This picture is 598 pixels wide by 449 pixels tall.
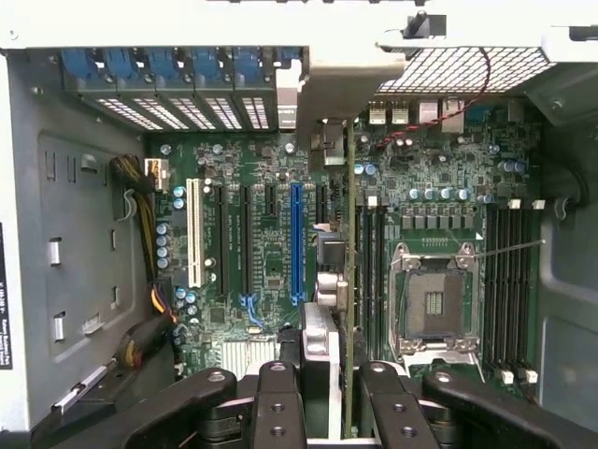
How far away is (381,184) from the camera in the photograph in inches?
11.95

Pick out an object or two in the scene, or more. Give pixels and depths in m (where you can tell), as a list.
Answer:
- motherboard (271, 271): 0.304 m
- gpu (348, 280)

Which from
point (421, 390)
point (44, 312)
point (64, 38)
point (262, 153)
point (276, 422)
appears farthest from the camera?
point (262, 153)

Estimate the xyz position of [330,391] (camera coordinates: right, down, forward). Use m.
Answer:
(0.010, 0.050, 0.114)

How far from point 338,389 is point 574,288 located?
0.256m

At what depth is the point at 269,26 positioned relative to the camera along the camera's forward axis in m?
0.149

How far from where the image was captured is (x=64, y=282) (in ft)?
0.618

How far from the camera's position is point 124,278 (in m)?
0.261

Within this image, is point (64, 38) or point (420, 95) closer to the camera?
point (64, 38)

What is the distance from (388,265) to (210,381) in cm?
23.2

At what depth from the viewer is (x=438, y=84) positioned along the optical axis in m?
0.246

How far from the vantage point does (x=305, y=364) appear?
0.114 metres

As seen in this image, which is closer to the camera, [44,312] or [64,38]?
[64,38]

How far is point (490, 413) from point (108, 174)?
24.1cm

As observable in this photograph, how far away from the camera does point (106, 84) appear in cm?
18.7

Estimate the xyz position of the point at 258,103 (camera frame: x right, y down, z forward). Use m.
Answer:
(-0.023, -0.074, 0.216)

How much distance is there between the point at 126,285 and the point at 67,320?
2.85 inches

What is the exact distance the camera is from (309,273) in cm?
30.3
